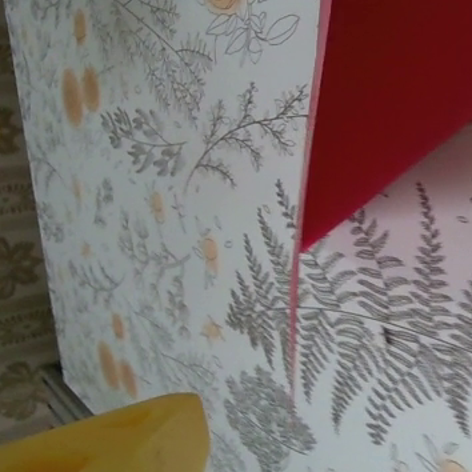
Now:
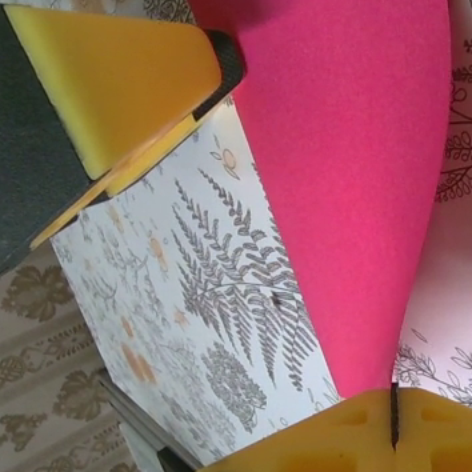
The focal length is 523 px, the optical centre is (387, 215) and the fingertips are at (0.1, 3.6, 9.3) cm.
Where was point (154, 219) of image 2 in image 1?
[220, 217]
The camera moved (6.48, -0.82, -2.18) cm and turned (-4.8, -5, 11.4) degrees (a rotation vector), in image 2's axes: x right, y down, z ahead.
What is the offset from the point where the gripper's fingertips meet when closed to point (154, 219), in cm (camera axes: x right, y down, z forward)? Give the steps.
In image 1: (220, 217)
Lens distortion: small
With the camera's turn undone = (220, 217) rotated by (4.8, 5, -11.4) degrees = (268, 202)
Disparity in x = 268 - 154 = 114 px
Pixels from centre = 268 - 387 = -119 px
Depth = (focal length * move right - pixels from centre * move ahead) / disparity = (523 * 6.48 - (-119) * (-2.18)) / 114 = (3389.04 - 259.42) / 114 = 3129.62 / 114 = 27.5 cm
Right of the camera = (x - centre x) * depth / focal length = (154 - 387) * 27.5 / 523 = -12.3 cm
Down from the camera = (y - centre y) * depth / focal length = (219 - 215) * 27.5 / 523 = 0.2 cm
Offset = (right, down, depth) - fingertips = (-12.3, 0.2, 27.5) - (0.1, 3.6, 9.3) = (-12.4, -3.4, 18.2) cm
Is that point where the fingertips would close? no
